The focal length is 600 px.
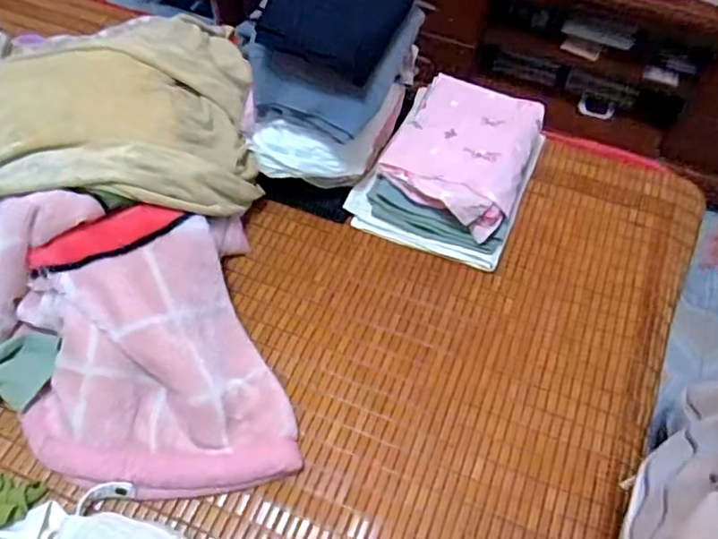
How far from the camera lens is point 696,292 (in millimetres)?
1597

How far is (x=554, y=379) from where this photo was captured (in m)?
0.870

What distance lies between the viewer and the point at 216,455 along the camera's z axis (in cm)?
76.9

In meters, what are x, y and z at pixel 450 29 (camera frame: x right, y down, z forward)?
(0.246, -0.642, 1.618)

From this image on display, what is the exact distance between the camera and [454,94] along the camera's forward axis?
105.0 cm

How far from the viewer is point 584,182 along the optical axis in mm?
1076

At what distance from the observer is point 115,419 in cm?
75.1

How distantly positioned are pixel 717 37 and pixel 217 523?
1428 millimetres

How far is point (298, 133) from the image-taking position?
0.948 m

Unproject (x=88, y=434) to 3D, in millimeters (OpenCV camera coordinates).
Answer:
(-329, 201, 735)

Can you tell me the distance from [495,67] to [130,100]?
112.1 cm

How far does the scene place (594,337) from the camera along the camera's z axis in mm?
909

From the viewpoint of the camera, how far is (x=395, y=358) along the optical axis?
35.10 inches

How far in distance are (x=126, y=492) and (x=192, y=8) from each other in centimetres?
200.0

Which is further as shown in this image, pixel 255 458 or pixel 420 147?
pixel 420 147

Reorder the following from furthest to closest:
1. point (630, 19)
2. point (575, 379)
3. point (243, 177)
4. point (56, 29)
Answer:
point (630, 19) → point (56, 29) → point (243, 177) → point (575, 379)

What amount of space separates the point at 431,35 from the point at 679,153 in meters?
0.749

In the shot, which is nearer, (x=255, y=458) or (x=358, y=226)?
(x=255, y=458)

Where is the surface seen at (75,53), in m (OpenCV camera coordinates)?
(-0.433, -0.331, 0.924)

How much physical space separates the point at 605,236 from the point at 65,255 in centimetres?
83.2

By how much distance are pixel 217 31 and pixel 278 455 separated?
87.2cm

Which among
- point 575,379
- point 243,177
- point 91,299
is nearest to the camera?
point 91,299

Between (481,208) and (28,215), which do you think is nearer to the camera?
(28,215)
